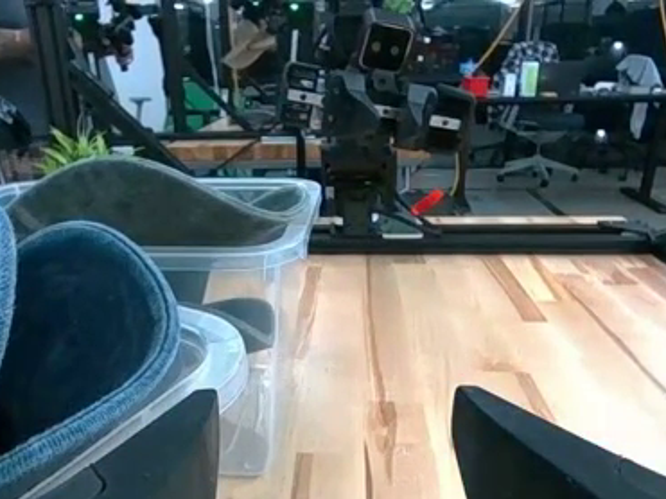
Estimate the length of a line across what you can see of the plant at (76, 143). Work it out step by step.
True span: about 7.6 cm
Edges: (44, 154), (104, 134)
Span in the image = sqrt((104 - 44)^2 + (154 - 134)^2) = 63 px
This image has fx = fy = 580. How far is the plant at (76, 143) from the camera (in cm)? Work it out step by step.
Distance from the camera = focal length * true span / span in the image = 580 * 7.6 / 63 = 70.0 cm
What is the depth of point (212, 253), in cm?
29.7
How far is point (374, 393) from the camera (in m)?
0.449
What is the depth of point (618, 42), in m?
4.418
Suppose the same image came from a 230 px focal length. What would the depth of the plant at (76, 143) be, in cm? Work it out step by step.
Distance from the camera = focal length * true span / span in the image = 230 * 7.6 / 63 = 27.7 cm
